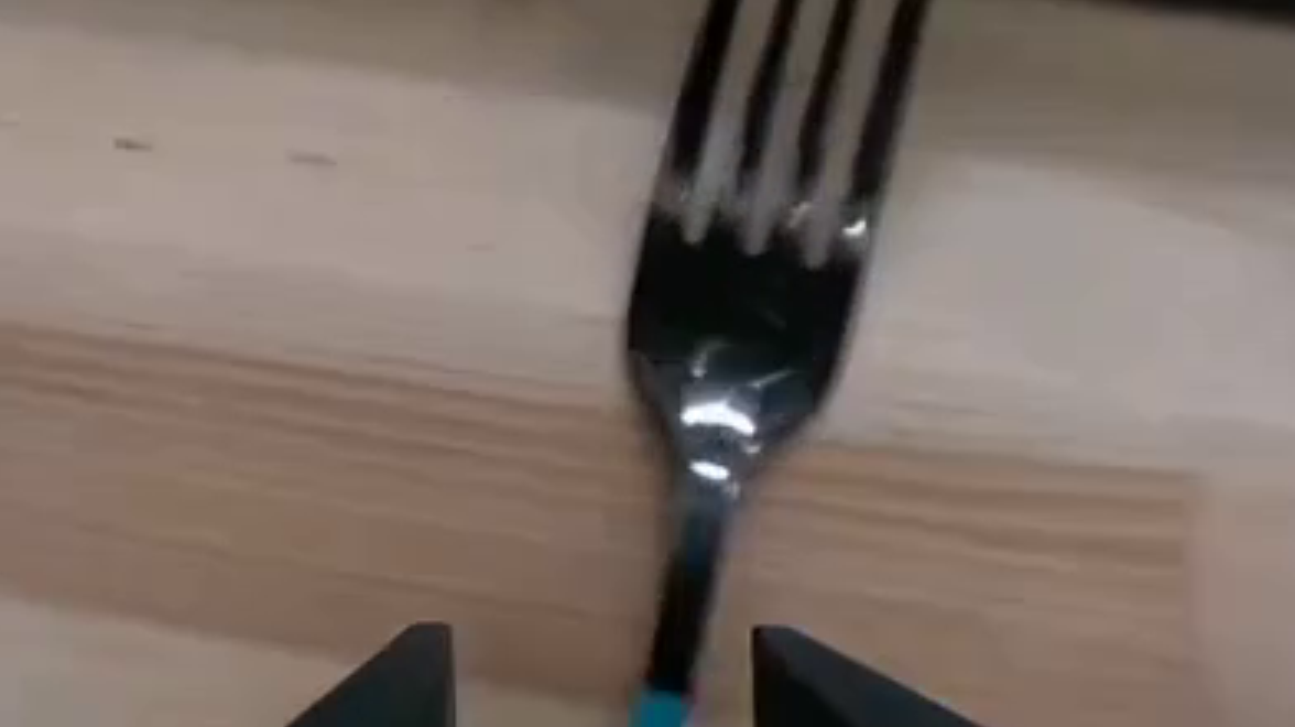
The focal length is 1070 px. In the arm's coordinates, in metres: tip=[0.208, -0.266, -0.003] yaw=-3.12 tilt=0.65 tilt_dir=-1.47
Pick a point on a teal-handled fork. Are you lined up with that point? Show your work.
Teal-handled fork: at (711, 451)
Where the gripper would land if it went straight down: (616, 668)
Gap right in the picture ≈ 0.012 m
Gap up in the picture ≈ 0.024 m
Picture right, in the arm's axes = (cos(yaw), sin(yaw)) = (cos(-3.12), sin(-3.12)) = (-1.000, -0.022)
Picture up, in the arm's axes = (-sin(yaw), cos(yaw)) = (0.022, -1.000)
Move = gap right × picture right + gap up × picture up = 0.012 × (-1.000, -0.022) + 0.024 × (0.022, -1.000) = (-0.011, -0.024) m
Goal = tip + move = (0.208, -0.266) + (-0.011, -0.024) = (0.197, -0.290) m
Distance to move = √((-0.011)² + (-0.024)²) = 0.026 m
Lined up (within 0.02 m)? 0.026 ≥ 0.02, so no
